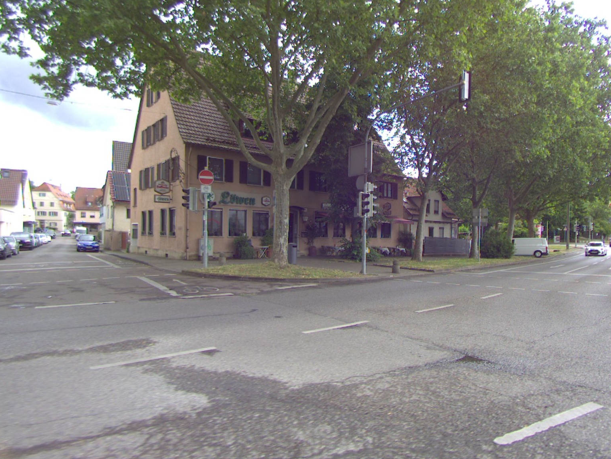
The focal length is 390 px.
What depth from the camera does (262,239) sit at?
84.4 ft

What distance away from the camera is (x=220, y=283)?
490 inches

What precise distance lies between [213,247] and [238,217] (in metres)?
6.58

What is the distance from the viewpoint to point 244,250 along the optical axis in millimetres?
23570

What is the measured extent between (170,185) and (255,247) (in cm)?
630

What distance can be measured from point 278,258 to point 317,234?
40.2ft

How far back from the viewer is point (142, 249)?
28845 mm

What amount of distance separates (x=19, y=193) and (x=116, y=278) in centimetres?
6076

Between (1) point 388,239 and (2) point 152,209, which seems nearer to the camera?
(2) point 152,209

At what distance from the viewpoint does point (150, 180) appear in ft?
92.1

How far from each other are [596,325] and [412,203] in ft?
99.5

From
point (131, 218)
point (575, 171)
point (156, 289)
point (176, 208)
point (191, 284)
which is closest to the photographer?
point (156, 289)

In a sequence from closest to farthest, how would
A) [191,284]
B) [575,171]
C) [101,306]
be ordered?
[101,306] → [191,284] → [575,171]

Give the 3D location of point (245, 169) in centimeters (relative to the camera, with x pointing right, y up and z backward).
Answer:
(-379, 363, -2506)

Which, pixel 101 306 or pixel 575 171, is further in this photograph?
pixel 575 171

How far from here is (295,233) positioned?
27.5 metres

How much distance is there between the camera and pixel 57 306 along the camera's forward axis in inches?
334

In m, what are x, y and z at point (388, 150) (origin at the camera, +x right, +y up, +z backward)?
(4.98, 4.55, -23.45)

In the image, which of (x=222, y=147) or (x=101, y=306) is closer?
(x=101, y=306)

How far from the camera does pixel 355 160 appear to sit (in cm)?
1666

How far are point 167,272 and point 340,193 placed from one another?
11.8 meters

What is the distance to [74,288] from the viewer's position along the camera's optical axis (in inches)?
446

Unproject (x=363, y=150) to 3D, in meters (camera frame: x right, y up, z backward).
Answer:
(2.38, 3.09, -16.01)
